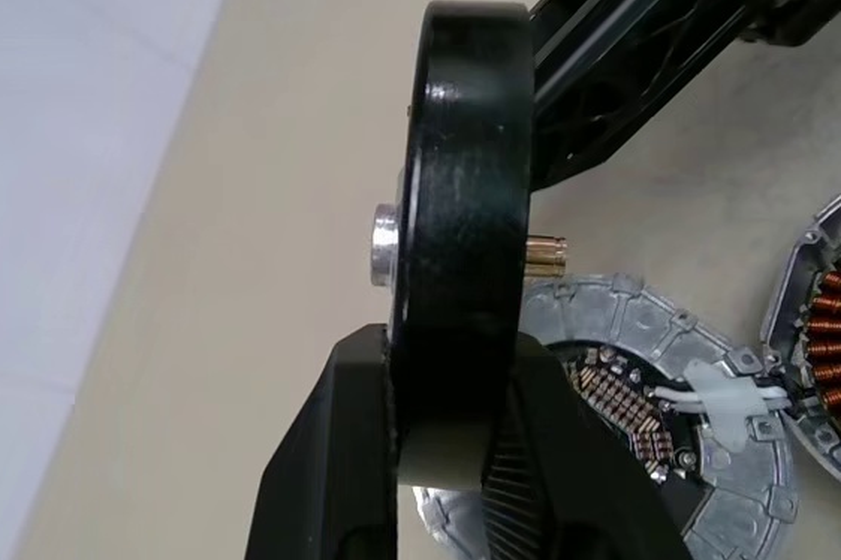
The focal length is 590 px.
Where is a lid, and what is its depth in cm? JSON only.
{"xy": [623, 343], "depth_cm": 15.8}
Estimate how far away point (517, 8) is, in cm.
8.2
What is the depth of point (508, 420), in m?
0.07
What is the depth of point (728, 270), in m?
0.20
